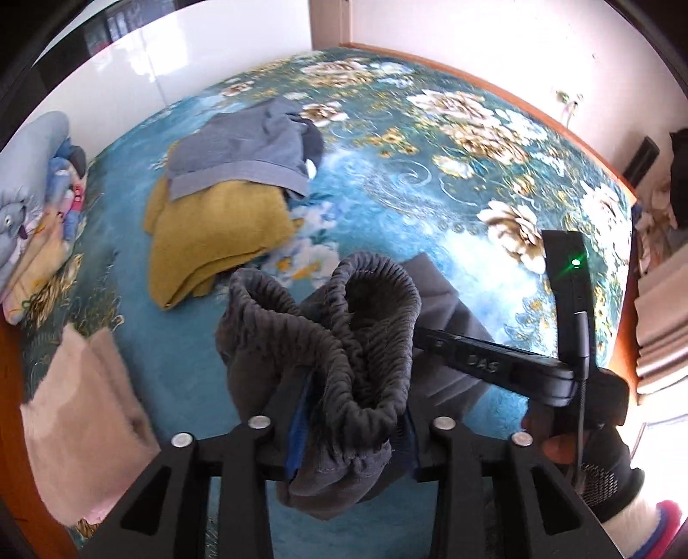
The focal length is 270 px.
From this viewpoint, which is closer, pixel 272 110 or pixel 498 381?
pixel 498 381

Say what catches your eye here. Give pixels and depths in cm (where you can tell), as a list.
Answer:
- blue-grey garment (244, 150): 37.2 cm
- bed (494, 290): 36.7 cm
- bunched elastic waistband (366, 326)
- mustard knitted sweater (214, 232): 32.5 cm

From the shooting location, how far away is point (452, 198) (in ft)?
1.47

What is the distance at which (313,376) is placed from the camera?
0.355 feet

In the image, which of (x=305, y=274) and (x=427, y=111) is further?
(x=427, y=111)

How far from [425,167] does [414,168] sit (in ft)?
0.09

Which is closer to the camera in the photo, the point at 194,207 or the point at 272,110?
the point at 194,207

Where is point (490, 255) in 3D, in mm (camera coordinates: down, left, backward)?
(-71, -246, -394)

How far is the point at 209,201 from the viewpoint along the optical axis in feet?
1.08

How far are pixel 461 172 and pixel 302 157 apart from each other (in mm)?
336

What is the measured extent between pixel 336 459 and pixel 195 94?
1.30m

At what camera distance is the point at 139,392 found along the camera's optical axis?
28.9 centimetres

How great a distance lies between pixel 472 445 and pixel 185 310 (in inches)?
15.75

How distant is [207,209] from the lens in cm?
32.8

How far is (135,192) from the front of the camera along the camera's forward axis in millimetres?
472

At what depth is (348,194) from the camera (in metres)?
0.44

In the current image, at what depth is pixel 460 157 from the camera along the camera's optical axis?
0.51 metres

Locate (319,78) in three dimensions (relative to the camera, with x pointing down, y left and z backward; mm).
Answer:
(-798, 94, -714)
